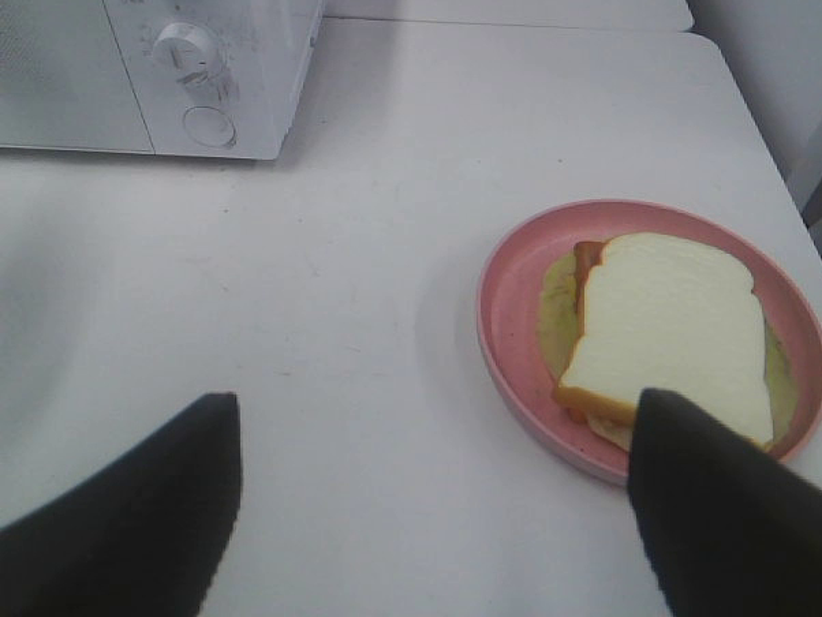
Input: Please give the horizontal and the vertical move that line up the jaws with the microwave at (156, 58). Don't use digits.
Output: Left by seven inches / up by one inch.
Input: What distance separates the round button at (210, 128) from the camera? Don't use digits.
Output: Twenty inches.
Input: how far forward must the claw go to be level with the pink plate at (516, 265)
Don't use digits.
Output: Thirteen inches.
Input: fingertips to the microwave, forward component along the gripper's axis only? Don't use digits.
Output: Fourteen inches.
